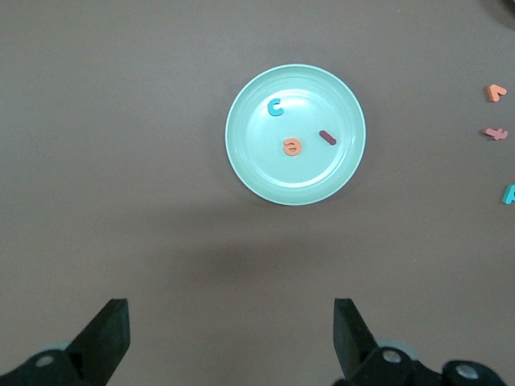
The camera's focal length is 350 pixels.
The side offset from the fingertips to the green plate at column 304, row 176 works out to 8.4cm to the right.
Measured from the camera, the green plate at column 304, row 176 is 51.1cm away.
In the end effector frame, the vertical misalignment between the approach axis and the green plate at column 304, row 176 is 2.9cm up.
